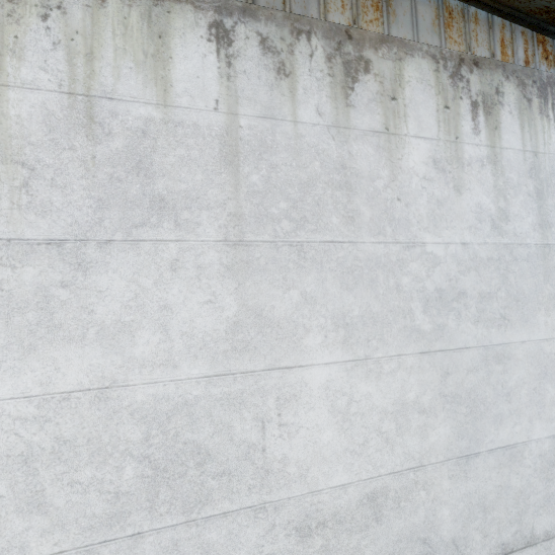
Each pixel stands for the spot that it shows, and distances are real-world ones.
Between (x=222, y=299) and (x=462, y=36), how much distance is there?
494 centimetres

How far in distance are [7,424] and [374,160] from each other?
14.9 feet

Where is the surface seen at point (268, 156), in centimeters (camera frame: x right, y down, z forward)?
(-9, -134, 359)

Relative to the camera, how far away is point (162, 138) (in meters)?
3.28

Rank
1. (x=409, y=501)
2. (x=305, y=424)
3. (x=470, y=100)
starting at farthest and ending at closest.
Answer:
1. (x=470, y=100)
2. (x=409, y=501)
3. (x=305, y=424)

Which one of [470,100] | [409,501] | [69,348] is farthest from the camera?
[470,100]

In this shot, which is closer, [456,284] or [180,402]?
[180,402]

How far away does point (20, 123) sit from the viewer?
2943 millimetres

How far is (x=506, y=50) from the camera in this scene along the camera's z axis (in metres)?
4.77

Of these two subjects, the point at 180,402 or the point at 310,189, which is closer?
the point at 180,402

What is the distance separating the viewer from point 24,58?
2990 millimetres

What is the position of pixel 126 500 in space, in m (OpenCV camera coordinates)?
(-1.38, 2.03, 2.95)

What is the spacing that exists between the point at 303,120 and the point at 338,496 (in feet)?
13.9

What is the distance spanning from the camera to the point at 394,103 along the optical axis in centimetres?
412

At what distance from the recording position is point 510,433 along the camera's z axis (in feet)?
14.0

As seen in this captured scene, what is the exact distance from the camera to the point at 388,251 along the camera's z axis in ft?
12.9

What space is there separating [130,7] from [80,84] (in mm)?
979

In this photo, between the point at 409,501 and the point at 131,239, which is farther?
the point at 409,501

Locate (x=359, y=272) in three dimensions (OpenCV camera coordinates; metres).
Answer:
(0.96, -0.05, 3.80)

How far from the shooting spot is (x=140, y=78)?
326 cm

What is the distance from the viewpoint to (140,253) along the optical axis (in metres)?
3.14

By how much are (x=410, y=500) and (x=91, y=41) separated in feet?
19.6

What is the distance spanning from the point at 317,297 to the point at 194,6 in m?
3.38
